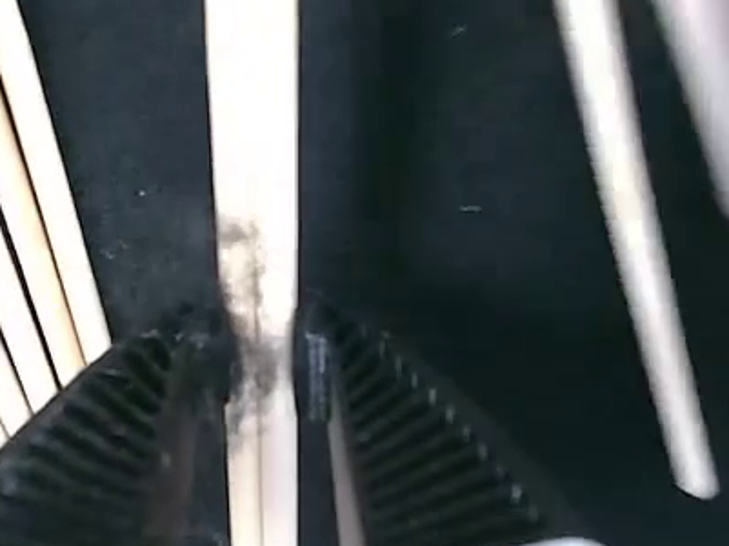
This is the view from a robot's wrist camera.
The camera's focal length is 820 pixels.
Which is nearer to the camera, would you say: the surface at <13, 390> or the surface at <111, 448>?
surface at <111, 448>
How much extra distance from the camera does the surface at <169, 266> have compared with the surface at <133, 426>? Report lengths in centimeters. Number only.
5.7
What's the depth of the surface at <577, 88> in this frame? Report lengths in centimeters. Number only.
15.0
